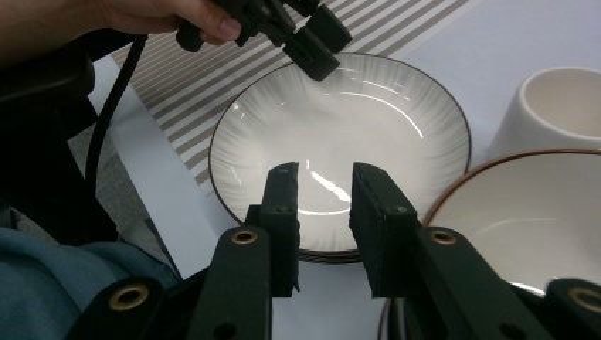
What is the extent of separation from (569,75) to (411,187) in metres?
0.119

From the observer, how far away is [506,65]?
11.58 inches

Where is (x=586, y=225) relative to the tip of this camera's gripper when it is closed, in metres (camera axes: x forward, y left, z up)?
(0.006, -0.101, -0.015)

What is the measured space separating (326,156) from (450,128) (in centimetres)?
9.4

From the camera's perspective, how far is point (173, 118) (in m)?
0.331

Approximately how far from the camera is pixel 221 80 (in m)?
0.355

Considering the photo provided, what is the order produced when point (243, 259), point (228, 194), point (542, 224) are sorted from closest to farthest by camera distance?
point (243, 259), point (542, 224), point (228, 194)

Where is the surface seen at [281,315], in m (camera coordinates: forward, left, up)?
(0.200, 0.012, -0.095)

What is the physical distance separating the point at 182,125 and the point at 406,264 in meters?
0.296

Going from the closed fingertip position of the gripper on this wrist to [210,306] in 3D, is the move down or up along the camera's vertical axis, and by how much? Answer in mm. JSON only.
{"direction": "down", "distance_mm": 16}

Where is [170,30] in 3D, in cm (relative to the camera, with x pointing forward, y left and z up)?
(28.5, 12.0, 12.9)

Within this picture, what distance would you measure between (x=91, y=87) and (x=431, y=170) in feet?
0.995

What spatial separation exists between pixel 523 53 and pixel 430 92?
0.476ft

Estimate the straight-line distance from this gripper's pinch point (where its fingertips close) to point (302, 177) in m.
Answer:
0.134

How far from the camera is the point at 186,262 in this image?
234mm

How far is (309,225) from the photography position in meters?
0.216

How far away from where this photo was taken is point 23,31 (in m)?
0.253

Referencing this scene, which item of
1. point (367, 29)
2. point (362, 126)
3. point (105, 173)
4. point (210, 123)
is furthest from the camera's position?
point (105, 173)

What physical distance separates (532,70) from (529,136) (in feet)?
0.495

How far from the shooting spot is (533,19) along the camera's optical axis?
326mm

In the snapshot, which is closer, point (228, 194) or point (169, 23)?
point (228, 194)

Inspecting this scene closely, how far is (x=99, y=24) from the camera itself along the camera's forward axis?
278 mm

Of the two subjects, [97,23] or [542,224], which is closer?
[542,224]

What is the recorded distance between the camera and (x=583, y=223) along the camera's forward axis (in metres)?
0.118

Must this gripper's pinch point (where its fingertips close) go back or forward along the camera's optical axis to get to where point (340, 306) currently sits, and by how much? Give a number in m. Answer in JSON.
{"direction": "forward", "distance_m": 0.085}

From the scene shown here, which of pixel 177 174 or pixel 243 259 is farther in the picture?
pixel 177 174

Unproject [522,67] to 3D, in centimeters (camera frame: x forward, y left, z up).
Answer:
(28.9, -21.1, 9.7)
